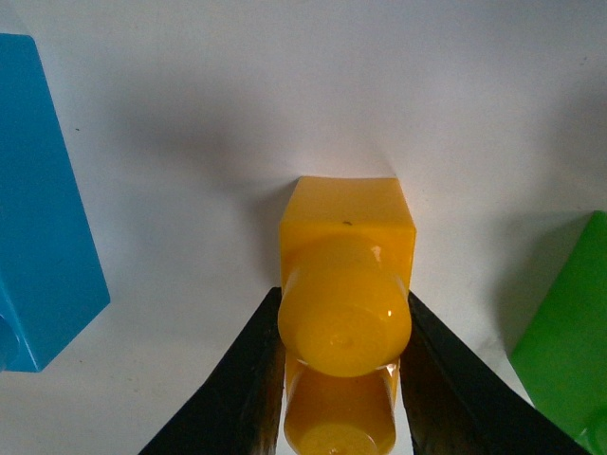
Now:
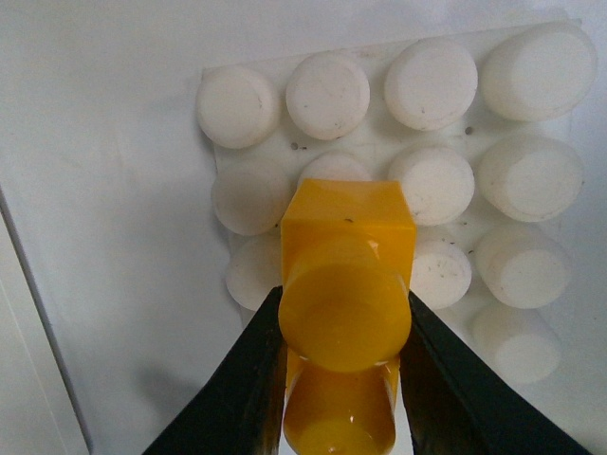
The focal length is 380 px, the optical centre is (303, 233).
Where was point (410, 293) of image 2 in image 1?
on the gripper
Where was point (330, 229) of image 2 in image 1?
moved
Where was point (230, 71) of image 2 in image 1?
out of view
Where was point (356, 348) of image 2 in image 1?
moved
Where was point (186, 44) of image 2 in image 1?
out of view
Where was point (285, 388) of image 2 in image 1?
moved
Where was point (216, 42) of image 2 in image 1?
out of view
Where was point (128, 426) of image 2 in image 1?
out of view
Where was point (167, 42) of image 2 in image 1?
out of view
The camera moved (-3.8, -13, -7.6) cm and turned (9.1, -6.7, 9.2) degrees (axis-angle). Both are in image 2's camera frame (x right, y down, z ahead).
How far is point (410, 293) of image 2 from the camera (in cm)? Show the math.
In image 1: it moves with the camera, so can't triangulate
Estimated depth ≈ 9.6 cm
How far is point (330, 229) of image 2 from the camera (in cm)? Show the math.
In image 1: it moved, so can't triangulate
Estimated depth ≈ 8.7 cm
